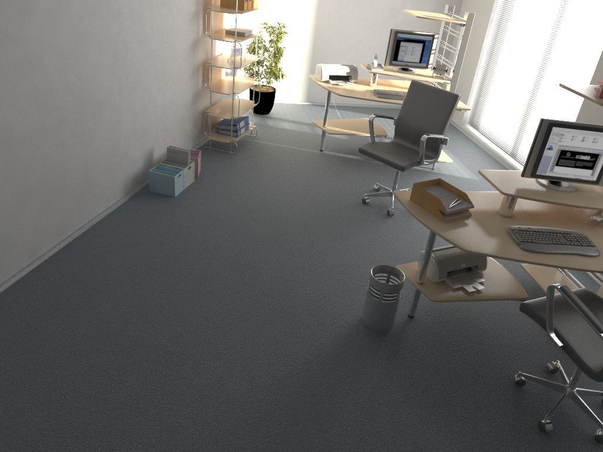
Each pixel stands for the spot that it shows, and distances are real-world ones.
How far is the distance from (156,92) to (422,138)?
227 cm

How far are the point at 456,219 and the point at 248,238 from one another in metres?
1.64

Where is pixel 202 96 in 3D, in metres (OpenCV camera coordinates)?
(-1.02, -1.33, 5.34)

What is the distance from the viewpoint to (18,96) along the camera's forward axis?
9.90 feet

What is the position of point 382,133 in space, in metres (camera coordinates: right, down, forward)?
(0.88, -1.00, 5.65)

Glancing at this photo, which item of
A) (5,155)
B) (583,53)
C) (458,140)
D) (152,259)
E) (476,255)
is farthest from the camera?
(458,140)

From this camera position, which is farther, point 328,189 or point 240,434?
point 328,189

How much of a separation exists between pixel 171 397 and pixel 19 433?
0.69 meters

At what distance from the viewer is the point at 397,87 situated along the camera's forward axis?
18.4 ft

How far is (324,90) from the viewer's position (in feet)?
23.6

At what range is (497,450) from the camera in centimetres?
258

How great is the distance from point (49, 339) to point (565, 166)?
10.4 feet

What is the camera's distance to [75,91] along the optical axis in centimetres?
348

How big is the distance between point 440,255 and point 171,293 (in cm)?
173

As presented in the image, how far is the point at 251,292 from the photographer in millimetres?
3468

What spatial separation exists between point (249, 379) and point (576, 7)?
4.81 meters

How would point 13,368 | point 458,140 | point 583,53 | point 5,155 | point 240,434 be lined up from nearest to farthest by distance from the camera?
point 240,434, point 13,368, point 5,155, point 583,53, point 458,140

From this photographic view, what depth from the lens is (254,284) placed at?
3.54m

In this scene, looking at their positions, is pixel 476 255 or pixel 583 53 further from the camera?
pixel 583 53

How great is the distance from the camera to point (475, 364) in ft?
10.2

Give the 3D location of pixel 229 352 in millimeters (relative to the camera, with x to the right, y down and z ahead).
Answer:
(-410, 721, 2966)

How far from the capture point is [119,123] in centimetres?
405

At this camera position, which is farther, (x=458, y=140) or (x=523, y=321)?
(x=458, y=140)
